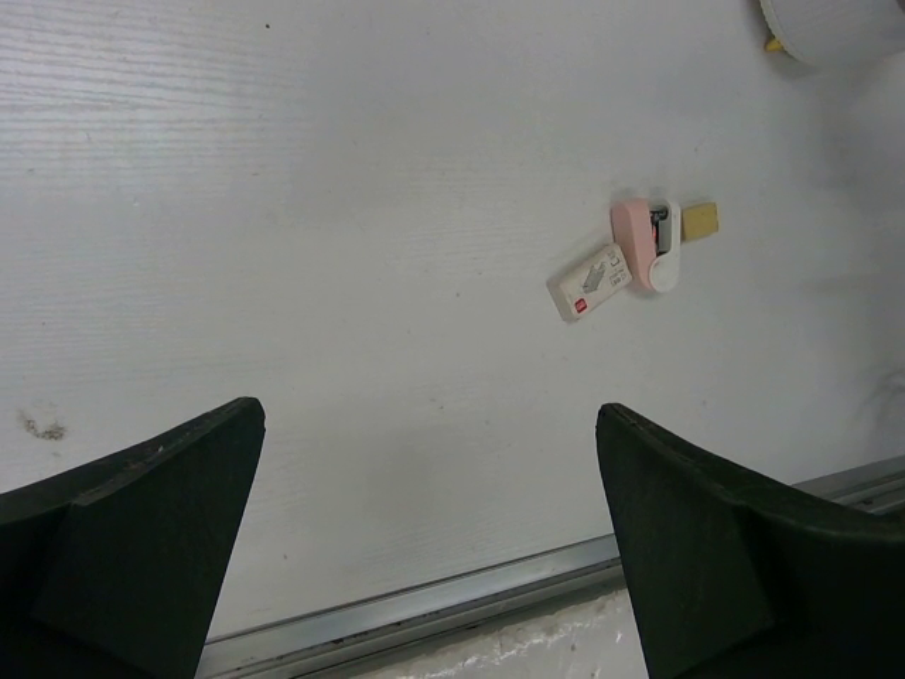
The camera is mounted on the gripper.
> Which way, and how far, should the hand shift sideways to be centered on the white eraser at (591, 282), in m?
Right: 0.101 m
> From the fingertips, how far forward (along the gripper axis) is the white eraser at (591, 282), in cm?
18.6 cm
